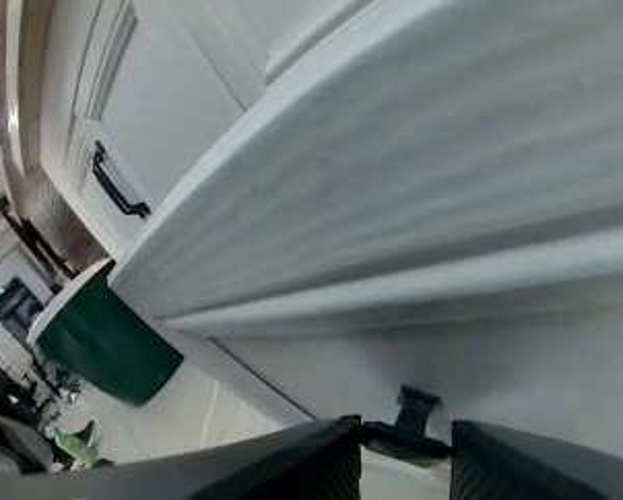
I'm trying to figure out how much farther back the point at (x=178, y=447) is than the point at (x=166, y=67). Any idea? about 0.612 m
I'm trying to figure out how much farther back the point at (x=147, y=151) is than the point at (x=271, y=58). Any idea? about 0.160 m
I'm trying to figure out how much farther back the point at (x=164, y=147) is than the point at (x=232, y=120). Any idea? about 0.080 m
